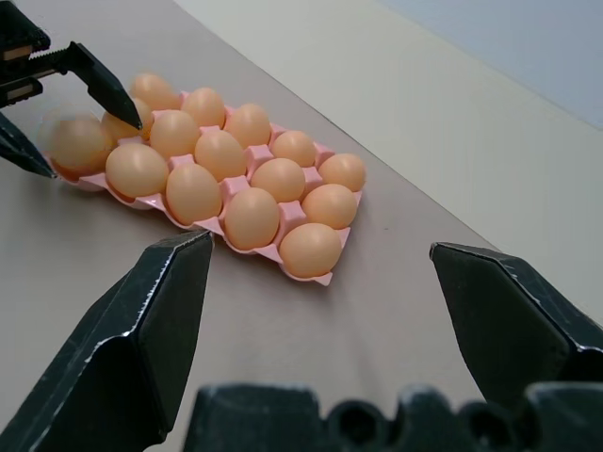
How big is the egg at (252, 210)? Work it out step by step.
Actual size ≈ 4.3 cm
Endpoints: (252, 187), (252, 248)
Size in pixels = 248 − 187 = 61 px
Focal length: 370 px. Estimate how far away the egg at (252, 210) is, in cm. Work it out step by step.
Depth = focal length × actual size ÷ size in pixels = 370 × 4.3 ÷ 61 = 26.1 cm
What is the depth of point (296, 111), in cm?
42.6
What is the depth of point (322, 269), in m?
0.258
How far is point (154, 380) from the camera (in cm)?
6.2
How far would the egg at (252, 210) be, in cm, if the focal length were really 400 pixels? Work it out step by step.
Depth = focal length × actual size ÷ size in pixels = 400 × 4.3 ÷ 61 = 28.2 cm
